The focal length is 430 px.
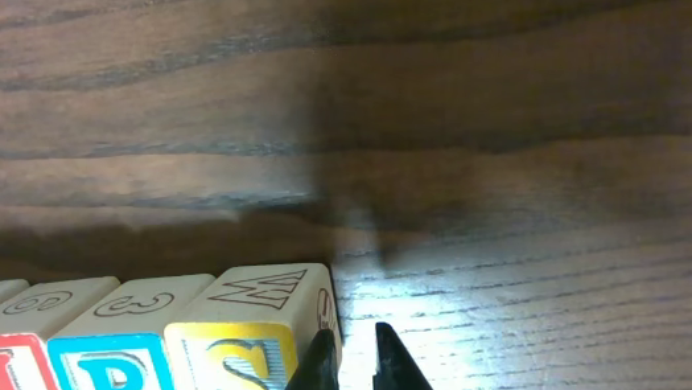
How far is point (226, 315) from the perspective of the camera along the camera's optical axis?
0.091 metres

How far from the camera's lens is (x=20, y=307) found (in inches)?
4.38

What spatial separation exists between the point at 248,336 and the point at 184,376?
0.75 inches

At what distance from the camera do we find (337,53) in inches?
3.98

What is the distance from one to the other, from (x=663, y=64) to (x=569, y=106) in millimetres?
20

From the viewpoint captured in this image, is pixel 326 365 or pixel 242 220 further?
pixel 242 220

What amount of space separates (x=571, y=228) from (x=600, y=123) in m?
0.025

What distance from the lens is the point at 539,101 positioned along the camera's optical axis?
3.87 inches

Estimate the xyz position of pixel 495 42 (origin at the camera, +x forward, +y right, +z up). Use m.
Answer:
(0.097, 0.033, 0.034)

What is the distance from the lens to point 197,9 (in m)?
0.102

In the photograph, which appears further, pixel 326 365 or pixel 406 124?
pixel 406 124

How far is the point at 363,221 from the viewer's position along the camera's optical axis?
110mm

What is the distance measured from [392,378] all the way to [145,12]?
99 mm

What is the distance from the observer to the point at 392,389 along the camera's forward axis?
0.217 ft

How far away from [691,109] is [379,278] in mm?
81

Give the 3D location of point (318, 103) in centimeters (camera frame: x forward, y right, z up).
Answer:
(10.4, -0.7, 2.2)

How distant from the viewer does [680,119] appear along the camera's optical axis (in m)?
0.096

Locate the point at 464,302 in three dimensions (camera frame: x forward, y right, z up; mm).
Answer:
(112, 31, -28)

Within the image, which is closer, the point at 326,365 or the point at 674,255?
the point at 326,365

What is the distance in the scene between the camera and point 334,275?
0.376 feet

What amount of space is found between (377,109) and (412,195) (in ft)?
0.075
